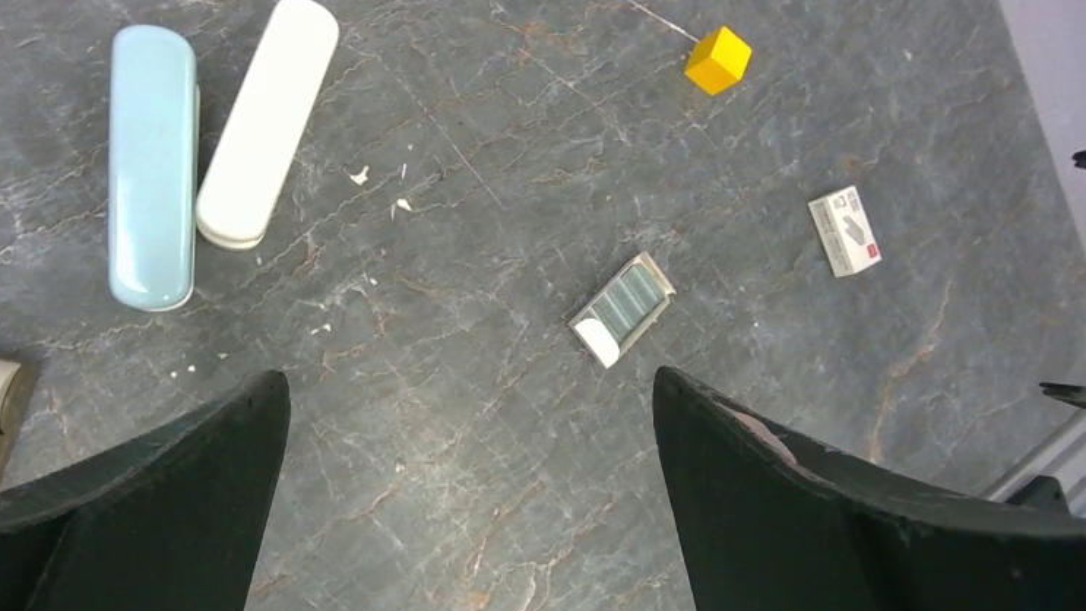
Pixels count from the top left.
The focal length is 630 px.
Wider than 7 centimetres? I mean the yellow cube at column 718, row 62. Nope.
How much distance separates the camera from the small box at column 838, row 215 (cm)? About 41.4 centimetres.
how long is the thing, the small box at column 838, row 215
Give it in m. About 0.053 metres.
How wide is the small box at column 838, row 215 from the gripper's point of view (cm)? About 3.4 centimetres.
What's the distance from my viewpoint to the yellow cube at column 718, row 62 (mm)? About 376 millimetres.
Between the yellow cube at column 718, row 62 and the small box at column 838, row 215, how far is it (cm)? About 13.3 centimetres.
